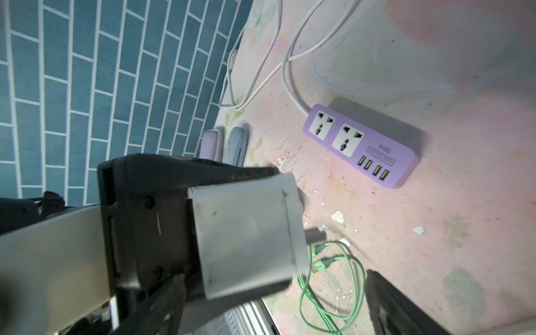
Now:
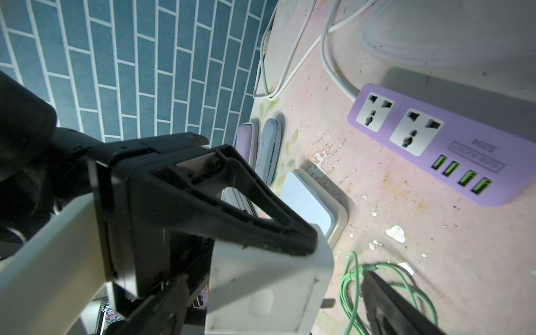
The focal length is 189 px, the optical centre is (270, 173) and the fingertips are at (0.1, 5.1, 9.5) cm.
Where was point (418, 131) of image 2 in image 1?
[349, 140]
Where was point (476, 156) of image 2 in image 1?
[381, 156]
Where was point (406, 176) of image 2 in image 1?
[343, 173]
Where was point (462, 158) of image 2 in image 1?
[374, 157]
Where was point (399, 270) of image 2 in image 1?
[341, 245]
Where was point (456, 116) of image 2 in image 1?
[371, 130]
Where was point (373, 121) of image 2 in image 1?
[320, 132]
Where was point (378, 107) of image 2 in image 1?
[324, 122]
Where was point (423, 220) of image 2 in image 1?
[355, 205]
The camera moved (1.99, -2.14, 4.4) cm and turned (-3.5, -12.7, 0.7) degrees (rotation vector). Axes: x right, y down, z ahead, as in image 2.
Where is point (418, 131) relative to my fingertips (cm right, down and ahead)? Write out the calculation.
Same point in image 1: (349, 140)
Lens distortion: small
Corrected for the turn = (349, 140) rotated by (3.5, 12.7, -0.7) degrees = (405, 121)
Disparity in x = 405 - 418 = -13 px
Pixels from centre = 405 - 270 = 135 px
Depth = (focal length × move right - pixels from centre × move ahead) / disparity = (189 × 1.99 - 135 × 4.4) / (-13) = (376.11 - 594) / (-13) = -217.89 / (-13) = 16.8 cm
Right of the camera ≈ 13.2 cm
Down from the camera ≈ -3.5 cm
Offset = (right, down, depth) - fingertips = (13.2, -3.5, 16.8) - (0.1, 5.1, 9.5) = (13.1, -8.6, 7.3) cm
Is that point where the fingertips would close? no
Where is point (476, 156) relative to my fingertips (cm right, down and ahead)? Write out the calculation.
Same point in image 1: (381, 156)
Lens distortion: small
Corrected for the turn = (381, 156) rotated by (3.5, 12.7, -0.7) degrees = (448, 138)
Disparity in x = 448 - 476 = -28 px
Pixels from centre = 448 - 270 = 178 px
Depth = (focal length × move right - pixels from centre × move ahead) / disparity = (189 × 1.99 - 178 × 4.4) / (-28) = (376.11 - 783.2) / (-28) = -407.09 / (-28) = 14.5 cm
Right of the camera = (x - centre x) × depth / focal length = (476 - 270) × 14.5 / 189 = 15.8 cm
Down from the camera = (y - centre y) × depth / focal length = (156 - 173) × 14.5 / 189 = -1.3 cm
Offset = (right, down, depth) - fingertips = (15.8, -1.3, 14.5) - (0.1, 5.1, 9.5) = (15.7, -6.4, 5.0) cm
Is that point where the fingertips would close? no
